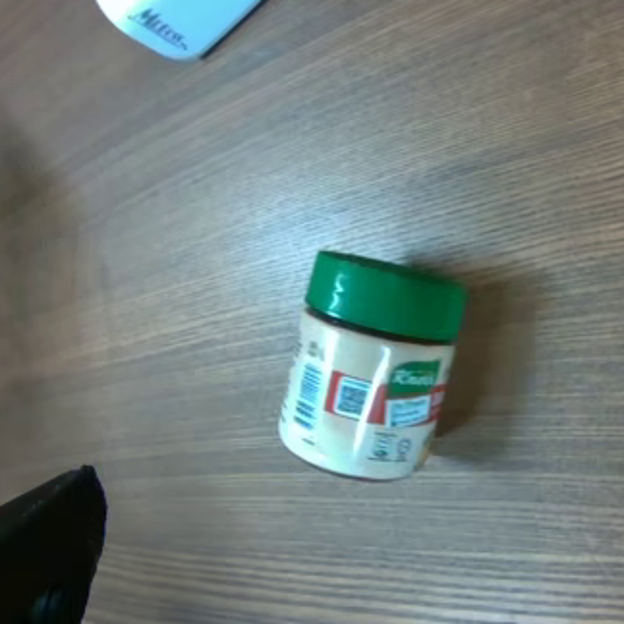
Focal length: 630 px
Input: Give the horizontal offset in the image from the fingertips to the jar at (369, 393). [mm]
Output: Left 14 mm.
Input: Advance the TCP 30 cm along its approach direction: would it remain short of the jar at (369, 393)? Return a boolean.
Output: False
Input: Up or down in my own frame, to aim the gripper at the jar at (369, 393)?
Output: Down.
